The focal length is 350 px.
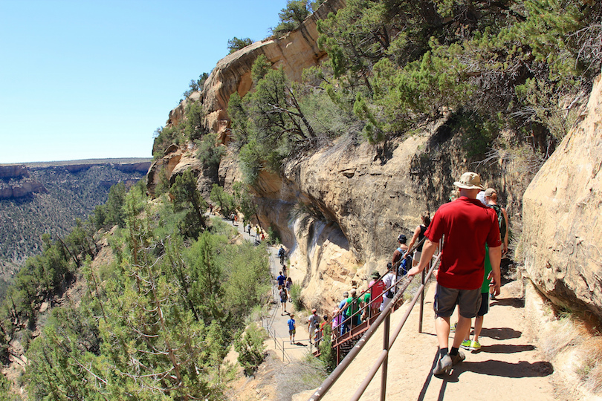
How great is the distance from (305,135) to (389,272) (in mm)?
12936

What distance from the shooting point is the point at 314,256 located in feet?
55.5

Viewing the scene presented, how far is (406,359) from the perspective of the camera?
384cm

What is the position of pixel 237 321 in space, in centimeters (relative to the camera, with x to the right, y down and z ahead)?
(-339, 645, 1858)

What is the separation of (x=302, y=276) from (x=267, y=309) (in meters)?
2.60

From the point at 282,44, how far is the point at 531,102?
28482 mm

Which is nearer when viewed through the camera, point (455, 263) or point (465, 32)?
point (455, 263)

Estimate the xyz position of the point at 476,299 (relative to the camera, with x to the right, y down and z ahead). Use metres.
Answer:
(1.65, 0.94, 3.28)

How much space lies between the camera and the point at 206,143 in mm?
37312

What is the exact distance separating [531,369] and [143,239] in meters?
13.6

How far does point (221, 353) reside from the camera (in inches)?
542

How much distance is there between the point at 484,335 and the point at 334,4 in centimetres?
2827

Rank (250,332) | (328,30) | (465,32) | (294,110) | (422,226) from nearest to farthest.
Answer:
(422,226) → (465,32) → (250,332) → (328,30) → (294,110)

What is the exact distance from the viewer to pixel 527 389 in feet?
9.86

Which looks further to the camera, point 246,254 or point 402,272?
point 246,254

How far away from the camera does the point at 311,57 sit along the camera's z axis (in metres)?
30.9

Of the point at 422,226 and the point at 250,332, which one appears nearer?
the point at 422,226

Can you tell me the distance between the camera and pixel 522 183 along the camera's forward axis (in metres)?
7.04

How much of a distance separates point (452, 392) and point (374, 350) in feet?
6.59

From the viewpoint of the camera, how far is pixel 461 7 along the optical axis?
10.4 metres

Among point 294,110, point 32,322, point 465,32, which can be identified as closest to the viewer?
point 465,32

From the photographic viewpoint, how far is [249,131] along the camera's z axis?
78.8ft

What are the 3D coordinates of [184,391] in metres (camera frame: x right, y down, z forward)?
(-3.38, 5.56, 10.10)
